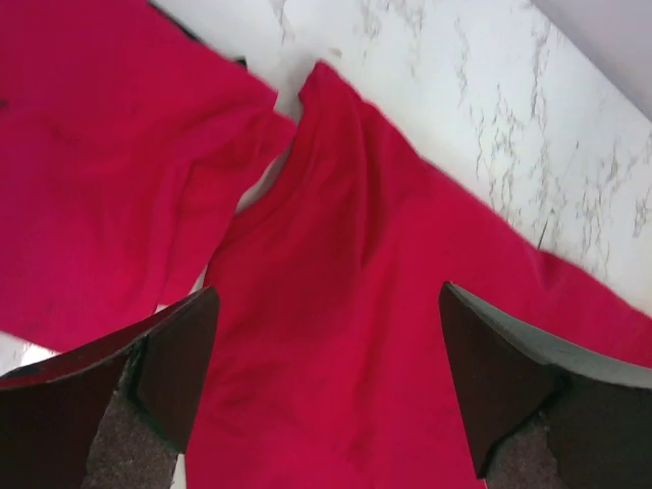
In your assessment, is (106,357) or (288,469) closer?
(106,357)

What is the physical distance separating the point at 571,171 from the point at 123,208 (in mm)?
455

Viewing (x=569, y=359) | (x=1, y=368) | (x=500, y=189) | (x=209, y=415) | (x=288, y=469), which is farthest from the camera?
(x=500, y=189)

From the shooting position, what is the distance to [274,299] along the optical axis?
1.070 feet

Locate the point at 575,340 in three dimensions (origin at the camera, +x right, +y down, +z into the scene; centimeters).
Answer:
(28.7, 11.1, 46.6)

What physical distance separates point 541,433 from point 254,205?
0.267 m

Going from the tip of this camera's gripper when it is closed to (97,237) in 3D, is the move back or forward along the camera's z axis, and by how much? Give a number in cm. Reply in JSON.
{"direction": "forward", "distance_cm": 9.3}

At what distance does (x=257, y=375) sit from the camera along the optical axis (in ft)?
1.075

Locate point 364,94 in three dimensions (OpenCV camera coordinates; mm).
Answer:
(28, -132, 347)

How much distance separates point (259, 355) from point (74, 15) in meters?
0.259

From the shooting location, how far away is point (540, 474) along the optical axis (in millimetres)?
79

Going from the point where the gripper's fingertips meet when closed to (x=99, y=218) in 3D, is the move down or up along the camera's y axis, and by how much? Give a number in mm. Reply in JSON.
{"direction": "up", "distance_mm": 36}

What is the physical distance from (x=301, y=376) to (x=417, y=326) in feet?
0.385

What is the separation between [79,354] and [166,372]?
2.3cm

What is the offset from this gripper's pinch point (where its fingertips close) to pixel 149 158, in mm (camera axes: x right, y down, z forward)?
(-114, -74, 102)

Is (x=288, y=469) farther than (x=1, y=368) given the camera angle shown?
Yes

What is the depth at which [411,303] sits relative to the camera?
1.203ft

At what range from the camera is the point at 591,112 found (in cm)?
45.5

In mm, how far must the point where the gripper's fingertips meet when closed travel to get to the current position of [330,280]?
188

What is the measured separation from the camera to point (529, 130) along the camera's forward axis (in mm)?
422

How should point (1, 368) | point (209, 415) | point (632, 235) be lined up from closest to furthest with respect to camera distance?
point (1, 368) < point (209, 415) < point (632, 235)

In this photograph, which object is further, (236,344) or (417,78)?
(417,78)

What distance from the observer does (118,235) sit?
0.247 metres

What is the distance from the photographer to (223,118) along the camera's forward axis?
258 mm

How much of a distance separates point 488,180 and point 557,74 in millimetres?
149

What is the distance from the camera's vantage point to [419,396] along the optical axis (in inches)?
15.33

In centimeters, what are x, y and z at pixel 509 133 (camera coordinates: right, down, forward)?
(18.5, -11.7, 41.2)
